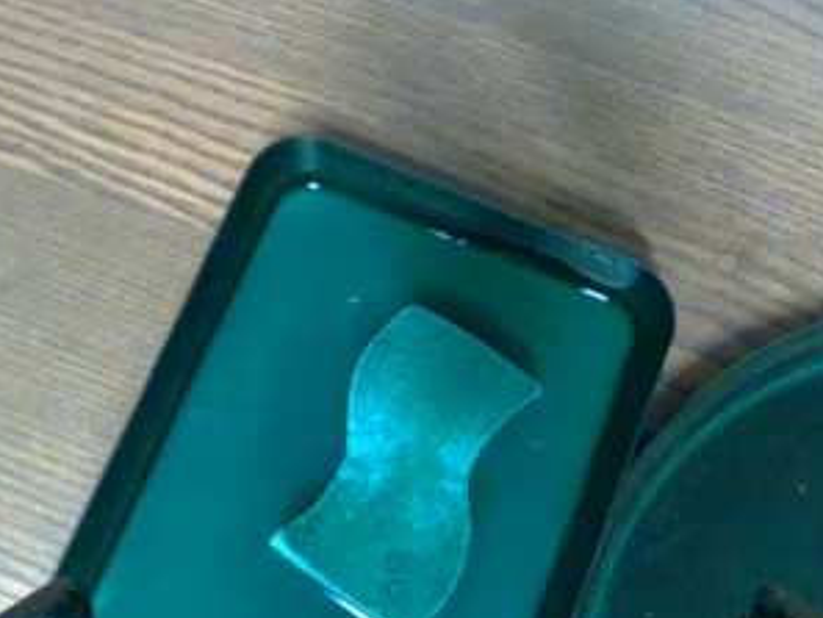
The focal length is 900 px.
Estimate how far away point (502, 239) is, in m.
0.400
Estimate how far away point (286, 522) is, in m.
0.378
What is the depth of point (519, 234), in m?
0.393
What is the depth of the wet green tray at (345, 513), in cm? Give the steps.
Physical size ≈ 19.5 cm
Edges: (122, 435), (577, 594)
Size in pixels = √((577 − 122)² + (594 − 435)²) = 482 px
Depth = focal length × physical size / size in pixels = 900 × 19.5 / 482 = 36.4 cm
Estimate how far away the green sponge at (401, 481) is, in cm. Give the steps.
Physical size ≈ 11.8 cm
Edges: (344, 601), (472, 337)
Size in pixels = √((472 − 344)² + (601 − 337)²) = 293 px
Depth = focal length × physical size / size in pixels = 900 × 11.8 / 293 = 36.2 cm
